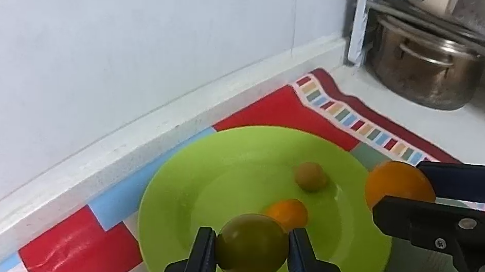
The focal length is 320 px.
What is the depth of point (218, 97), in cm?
34.2
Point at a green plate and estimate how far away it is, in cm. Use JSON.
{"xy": [173, 197], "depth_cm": 27.9}
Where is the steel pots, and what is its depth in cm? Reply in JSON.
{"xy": [425, 70], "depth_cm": 38.3}
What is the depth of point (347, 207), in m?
0.28
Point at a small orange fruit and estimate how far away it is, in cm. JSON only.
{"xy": [288, 213], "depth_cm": 25.0}
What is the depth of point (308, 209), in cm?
28.3
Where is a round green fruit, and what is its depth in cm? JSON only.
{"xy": [252, 246], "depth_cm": 11.0}
